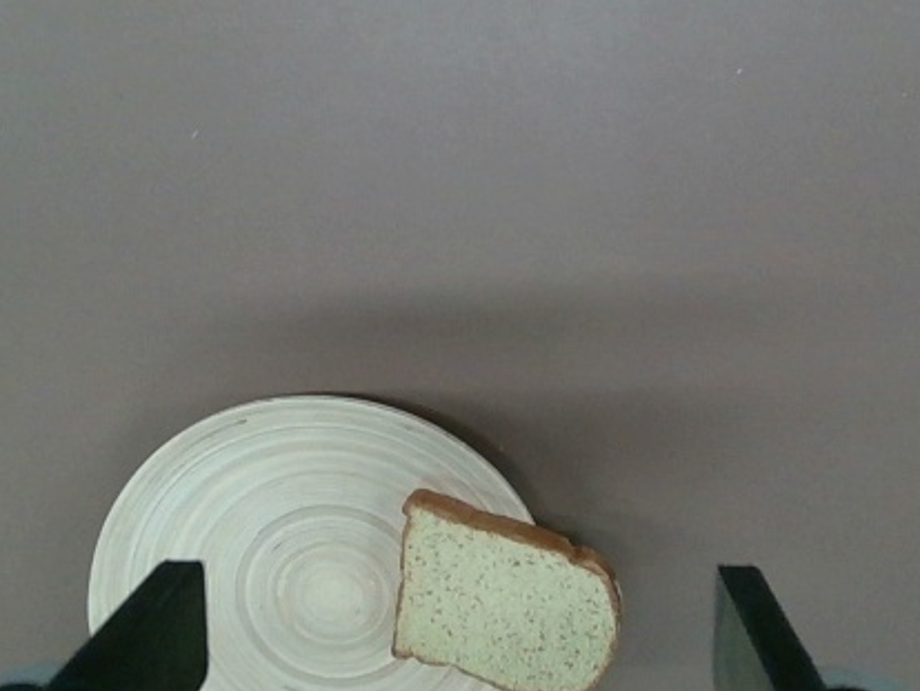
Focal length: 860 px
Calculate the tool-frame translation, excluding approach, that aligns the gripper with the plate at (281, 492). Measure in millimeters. 144 to the left, then 125 down
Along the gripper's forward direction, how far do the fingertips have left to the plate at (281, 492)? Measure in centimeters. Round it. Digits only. 38
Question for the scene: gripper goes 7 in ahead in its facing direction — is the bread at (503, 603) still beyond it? yep
